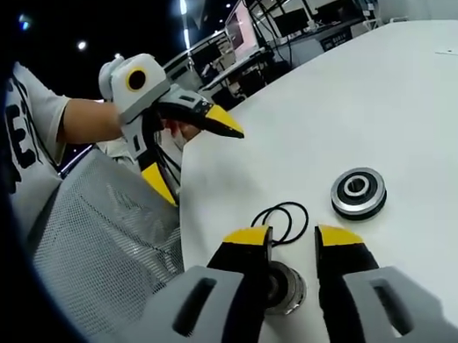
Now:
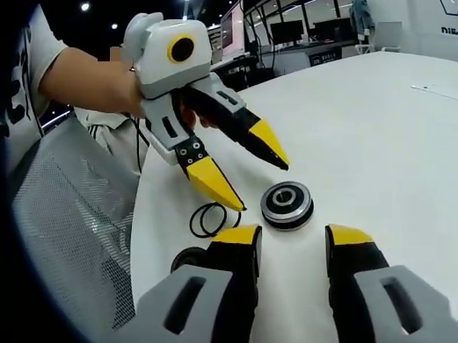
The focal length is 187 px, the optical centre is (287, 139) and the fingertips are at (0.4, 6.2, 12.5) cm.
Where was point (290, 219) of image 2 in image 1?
[365, 210]
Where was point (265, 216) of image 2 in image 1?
[337, 209]
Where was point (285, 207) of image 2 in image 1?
[359, 197]
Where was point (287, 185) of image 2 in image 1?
[357, 172]
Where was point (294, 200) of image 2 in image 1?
[368, 188]
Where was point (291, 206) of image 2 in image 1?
[365, 195]
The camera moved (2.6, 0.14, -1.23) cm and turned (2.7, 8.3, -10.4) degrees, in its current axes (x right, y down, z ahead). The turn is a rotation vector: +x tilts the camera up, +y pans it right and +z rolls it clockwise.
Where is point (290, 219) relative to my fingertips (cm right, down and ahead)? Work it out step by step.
Match in image 1: (365, 210)
Lens distortion: too large to triangulate
Estimated depth ≈ 13.1 cm
Right of the camera ≈ 0.2 cm
Down from the camera ≈ 6.0 cm
Offset = (right, down, depth) - fingertips = (0.2, 6.0, 13.1) - (0.4, 6.2, 12.5) = (-0.2, -0.2, 0.6) cm
Between the fingers? maybe
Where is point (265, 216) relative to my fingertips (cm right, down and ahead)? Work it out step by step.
Match in image 1: (337, 209)
Lens distortion: too large to triangulate
Estimated depth ≈ 14.3 cm
Right of the camera ≈ -1.8 cm
Down from the camera ≈ 6.3 cm
Offset = (right, down, depth) - fingertips = (-1.8, 6.3, 14.3) - (0.4, 6.2, 12.5) = (-2.2, 0.1, 1.8) cm
Between the fingers? no
